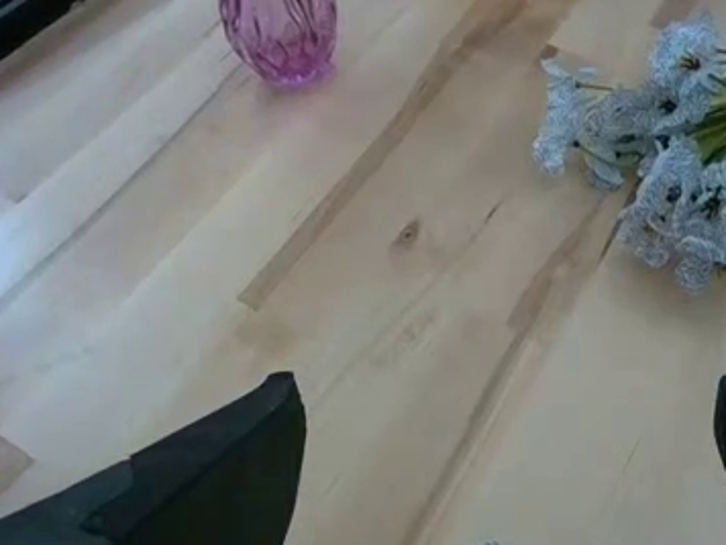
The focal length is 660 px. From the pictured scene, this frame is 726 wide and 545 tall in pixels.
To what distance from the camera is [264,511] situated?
0.090 metres

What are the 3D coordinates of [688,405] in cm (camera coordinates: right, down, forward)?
(12.8, 5.2, 24.4)

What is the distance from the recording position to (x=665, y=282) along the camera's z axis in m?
0.275

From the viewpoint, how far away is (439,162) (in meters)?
0.330

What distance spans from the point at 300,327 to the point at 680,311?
163 millimetres

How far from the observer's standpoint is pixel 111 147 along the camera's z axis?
0.365 metres

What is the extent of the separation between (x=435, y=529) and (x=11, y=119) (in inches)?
12.43

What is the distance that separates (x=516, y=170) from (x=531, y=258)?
0.053 metres

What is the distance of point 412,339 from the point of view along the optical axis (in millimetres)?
278

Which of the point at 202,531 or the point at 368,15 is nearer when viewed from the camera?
the point at 202,531

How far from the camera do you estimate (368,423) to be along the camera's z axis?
0.259 metres

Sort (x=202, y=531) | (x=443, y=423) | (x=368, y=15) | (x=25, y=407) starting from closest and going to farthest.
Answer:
1. (x=202, y=531)
2. (x=443, y=423)
3. (x=25, y=407)
4. (x=368, y=15)

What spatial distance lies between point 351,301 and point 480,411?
7.5 centimetres

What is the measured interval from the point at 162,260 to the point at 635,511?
23.0 centimetres

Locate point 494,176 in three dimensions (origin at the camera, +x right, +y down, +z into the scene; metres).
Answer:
(0.065, -0.047, 0.321)

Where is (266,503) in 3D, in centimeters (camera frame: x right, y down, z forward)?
(-1.3, 3.1, 9.1)

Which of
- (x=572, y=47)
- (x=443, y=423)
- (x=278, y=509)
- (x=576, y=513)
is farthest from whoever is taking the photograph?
(x=572, y=47)

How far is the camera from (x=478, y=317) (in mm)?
279

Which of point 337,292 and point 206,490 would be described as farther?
point 337,292

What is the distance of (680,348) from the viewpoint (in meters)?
0.257

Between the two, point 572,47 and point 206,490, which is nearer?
point 206,490

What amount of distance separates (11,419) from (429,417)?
0.549 feet

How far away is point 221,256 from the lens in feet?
1.035
